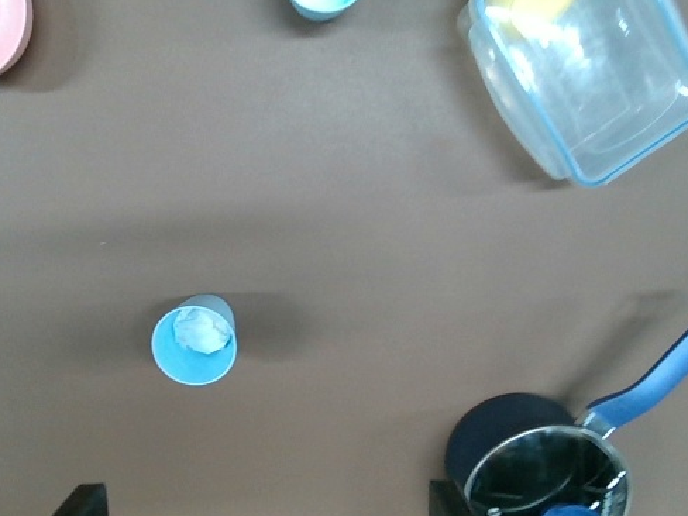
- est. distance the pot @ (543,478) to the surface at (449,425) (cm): 11.1
